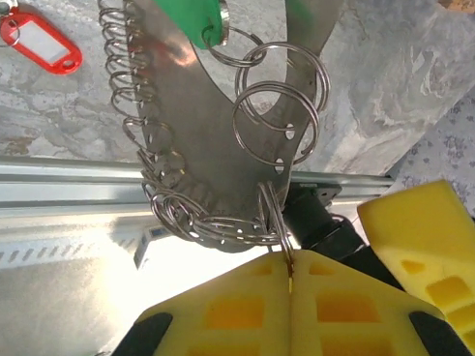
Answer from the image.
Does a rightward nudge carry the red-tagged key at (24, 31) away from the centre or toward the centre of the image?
toward the centre
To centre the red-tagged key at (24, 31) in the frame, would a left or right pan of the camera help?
left
